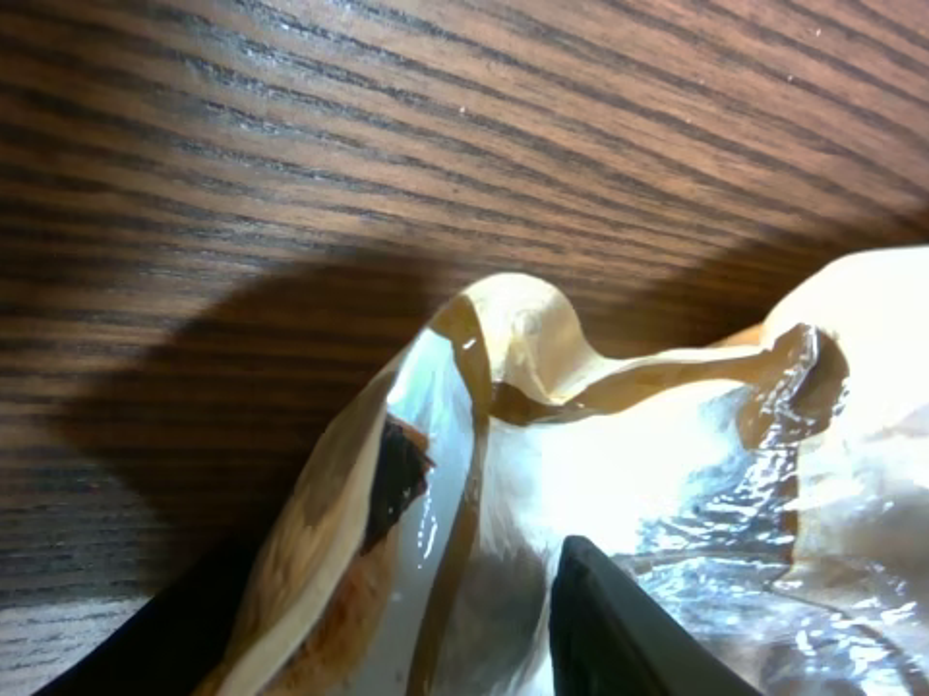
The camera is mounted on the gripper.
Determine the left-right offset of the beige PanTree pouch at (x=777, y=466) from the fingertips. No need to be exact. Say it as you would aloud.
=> three inches to the right
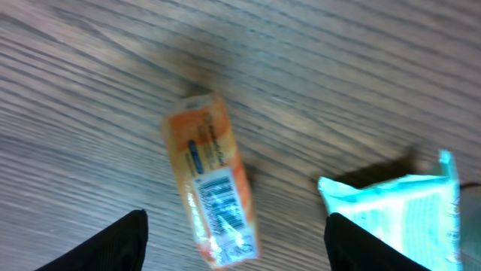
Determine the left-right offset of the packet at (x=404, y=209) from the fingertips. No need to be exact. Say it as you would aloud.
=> four inches to the right
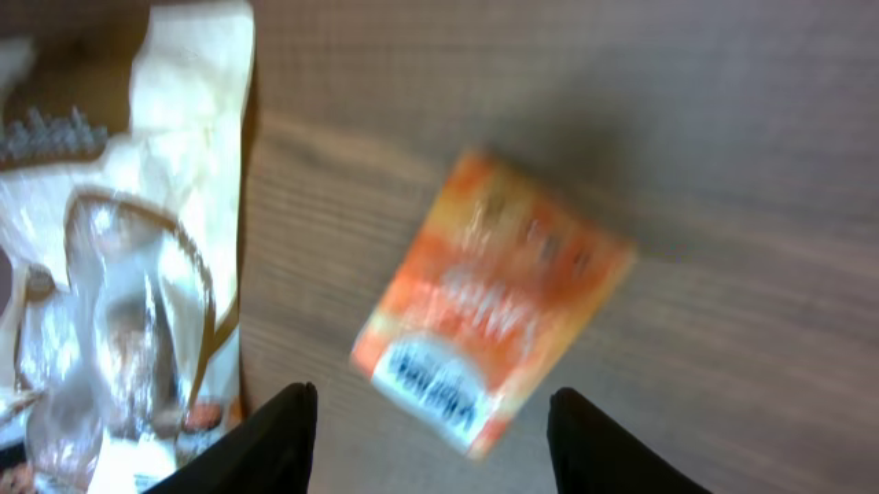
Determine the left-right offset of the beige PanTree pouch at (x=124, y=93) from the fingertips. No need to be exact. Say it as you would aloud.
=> four inches to the left
